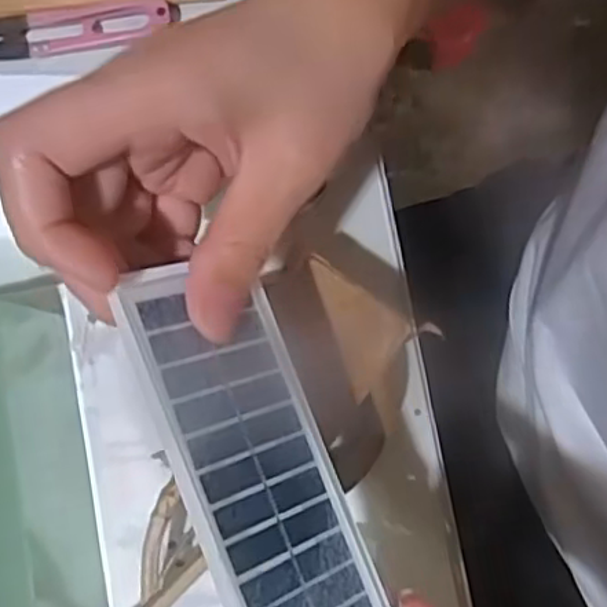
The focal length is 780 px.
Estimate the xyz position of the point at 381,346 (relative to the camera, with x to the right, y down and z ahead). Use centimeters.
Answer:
(3.0, 1.7, 29.9)

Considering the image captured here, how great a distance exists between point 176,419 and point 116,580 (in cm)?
13.7

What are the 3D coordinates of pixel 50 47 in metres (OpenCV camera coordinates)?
(-0.123, -0.124, 0.392)

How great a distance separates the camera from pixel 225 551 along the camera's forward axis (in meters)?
0.214

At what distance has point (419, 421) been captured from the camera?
0.339 m

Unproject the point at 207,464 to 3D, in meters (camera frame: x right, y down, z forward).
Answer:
(-0.027, 0.046, 0.220)

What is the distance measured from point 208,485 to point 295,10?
138 millimetres

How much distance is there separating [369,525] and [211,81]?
0.200 metres

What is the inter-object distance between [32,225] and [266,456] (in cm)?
9.2

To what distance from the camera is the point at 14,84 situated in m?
0.343

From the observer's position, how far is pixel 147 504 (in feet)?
1.070

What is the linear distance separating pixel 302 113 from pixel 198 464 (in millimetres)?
105

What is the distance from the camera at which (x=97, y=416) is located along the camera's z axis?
1.124 feet

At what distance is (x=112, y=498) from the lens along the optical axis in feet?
1.090

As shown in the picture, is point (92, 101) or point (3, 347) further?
point (3, 347)

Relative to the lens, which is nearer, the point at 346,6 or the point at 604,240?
the point at 346,6

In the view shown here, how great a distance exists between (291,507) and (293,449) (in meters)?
0.018

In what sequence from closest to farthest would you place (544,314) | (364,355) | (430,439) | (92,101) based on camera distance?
(92,101)
(364,355)
(430,439)
(544,314)

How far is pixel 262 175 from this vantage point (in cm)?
22.9

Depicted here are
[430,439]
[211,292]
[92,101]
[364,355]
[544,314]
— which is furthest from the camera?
[544,314]

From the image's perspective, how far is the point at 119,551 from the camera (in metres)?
0.325

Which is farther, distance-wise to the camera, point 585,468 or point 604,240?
point 585,468

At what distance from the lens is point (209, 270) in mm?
229
